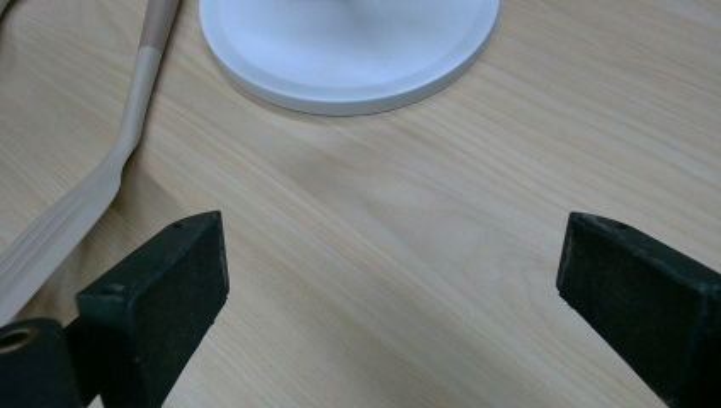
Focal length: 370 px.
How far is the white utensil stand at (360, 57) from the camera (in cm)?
23.2
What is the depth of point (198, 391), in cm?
16.5
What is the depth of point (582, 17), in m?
0.252
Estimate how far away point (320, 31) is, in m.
0.242
